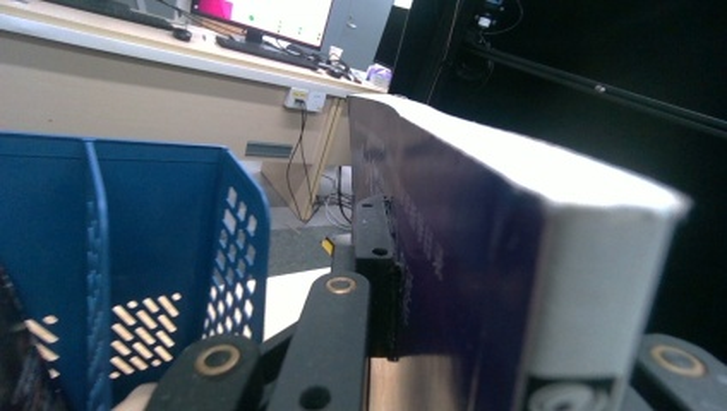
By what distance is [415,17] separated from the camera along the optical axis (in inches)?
54.84

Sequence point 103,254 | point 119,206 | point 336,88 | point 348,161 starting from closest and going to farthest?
point 103,254 → point 119,206 → point 336,88 → point 348,161

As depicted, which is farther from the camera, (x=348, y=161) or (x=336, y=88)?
(x=348, y=161)

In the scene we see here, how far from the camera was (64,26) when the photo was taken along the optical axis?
3.483 feet

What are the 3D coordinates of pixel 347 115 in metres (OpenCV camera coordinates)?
(-0.084, -0.429, 1.778)

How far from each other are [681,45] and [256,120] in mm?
1417

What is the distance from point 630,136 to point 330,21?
1453mm

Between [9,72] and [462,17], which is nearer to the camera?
[9,72]

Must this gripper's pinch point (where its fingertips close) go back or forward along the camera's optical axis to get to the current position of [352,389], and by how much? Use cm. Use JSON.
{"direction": "back", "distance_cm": 6.1}

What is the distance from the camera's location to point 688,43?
39.06 inches

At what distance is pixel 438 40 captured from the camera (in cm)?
146.3

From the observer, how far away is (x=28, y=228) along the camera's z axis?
223mm

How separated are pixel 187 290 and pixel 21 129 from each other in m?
1.260

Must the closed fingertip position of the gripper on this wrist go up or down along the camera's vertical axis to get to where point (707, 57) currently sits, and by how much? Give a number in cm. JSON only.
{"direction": "up", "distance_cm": 39.1}

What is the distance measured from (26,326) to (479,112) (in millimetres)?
1561

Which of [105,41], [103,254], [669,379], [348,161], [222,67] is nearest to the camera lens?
[669,379]

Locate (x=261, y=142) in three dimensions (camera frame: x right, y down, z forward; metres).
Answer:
(-0.447, -0.270, 1.609)

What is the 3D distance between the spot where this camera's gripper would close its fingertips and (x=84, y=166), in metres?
0.213

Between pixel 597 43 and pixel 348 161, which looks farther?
pixel 348 161

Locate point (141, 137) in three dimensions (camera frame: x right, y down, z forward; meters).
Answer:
(-0.805, -0.244, 1.333)

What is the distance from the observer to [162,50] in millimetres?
1212

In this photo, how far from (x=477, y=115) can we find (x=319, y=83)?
2.242ft

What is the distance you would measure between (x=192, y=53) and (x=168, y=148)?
1.238 metres

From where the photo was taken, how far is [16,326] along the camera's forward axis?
0.780 ft

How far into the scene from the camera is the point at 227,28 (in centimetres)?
165.8

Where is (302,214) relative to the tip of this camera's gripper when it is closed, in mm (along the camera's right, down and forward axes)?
(-339, 44, 1863)

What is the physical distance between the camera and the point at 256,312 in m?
0.240
